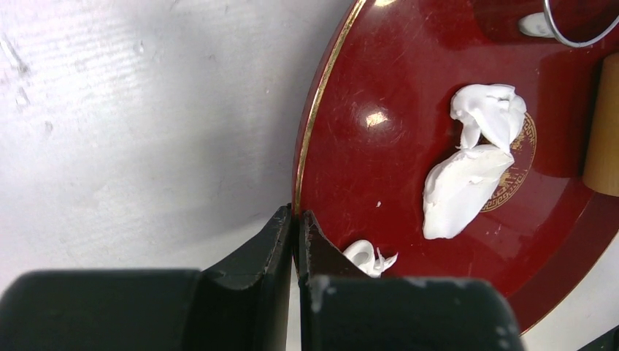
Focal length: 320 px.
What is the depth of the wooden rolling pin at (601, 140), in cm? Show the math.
Actual size ~ 8.4 cm
Endpoints: (601, 76), (601, 192)
Size in pixels = 192 - 76 = 116 px
Depth = focal length * actual size / size in pixels = 320 * 8.4 / 116 = 23.2 cm
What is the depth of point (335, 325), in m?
0.030
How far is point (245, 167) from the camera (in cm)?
15.5
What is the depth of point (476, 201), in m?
0.204
